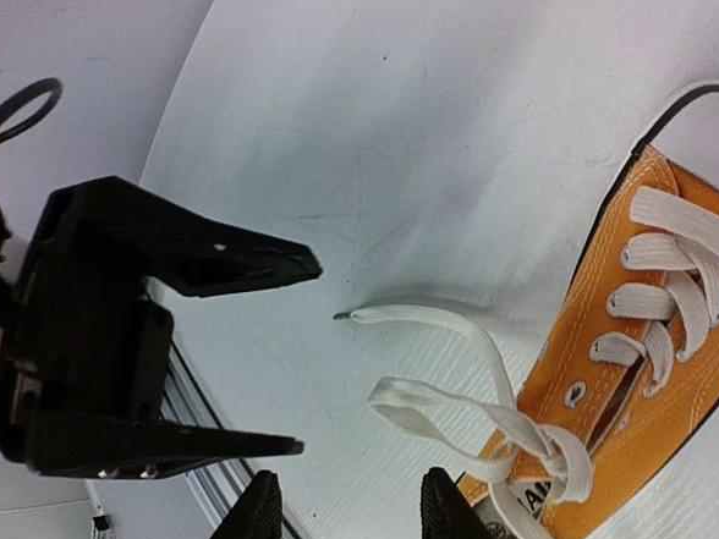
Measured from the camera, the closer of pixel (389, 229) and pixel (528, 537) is pixel (528, 537).
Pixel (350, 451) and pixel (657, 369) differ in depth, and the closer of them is pixel (657, 369).
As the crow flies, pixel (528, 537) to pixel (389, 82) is 25.8 cm.
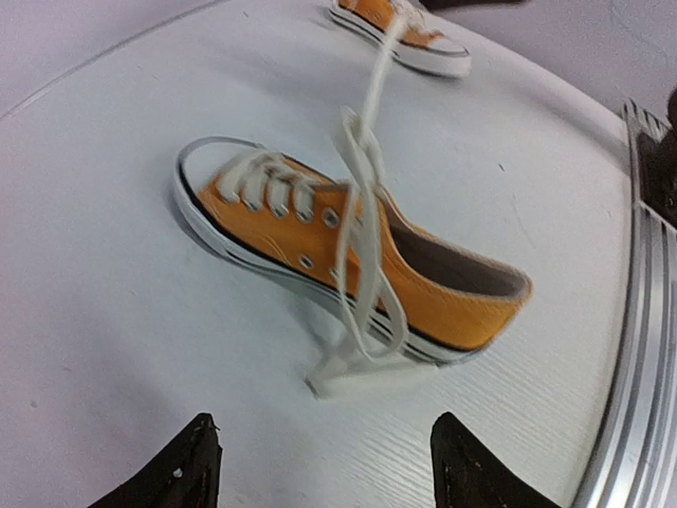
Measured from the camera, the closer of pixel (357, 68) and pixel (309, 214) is pixel (309, 214).
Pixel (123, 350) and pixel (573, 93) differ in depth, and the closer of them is pixel (123, 350).
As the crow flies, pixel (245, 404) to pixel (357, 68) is 38.1 cm.
